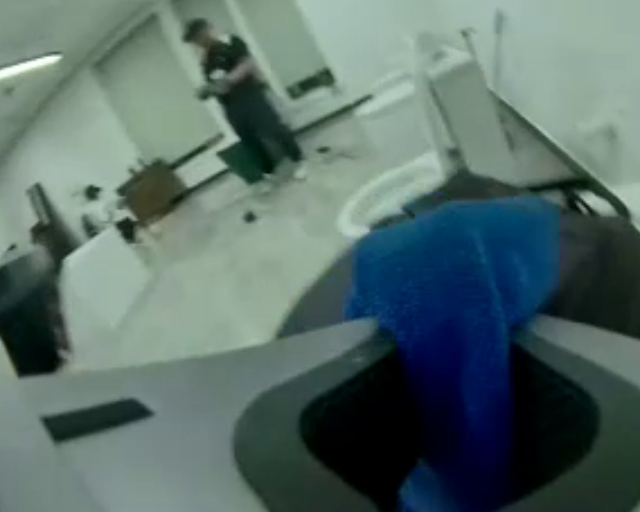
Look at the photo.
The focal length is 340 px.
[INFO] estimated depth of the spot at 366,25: 3.47 m
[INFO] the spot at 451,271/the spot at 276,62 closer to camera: the spot at 451,271
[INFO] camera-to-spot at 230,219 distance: 3.15 m
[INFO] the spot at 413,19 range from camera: 3.25 m
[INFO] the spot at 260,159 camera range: 3.34 m
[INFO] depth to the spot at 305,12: 3.57 m
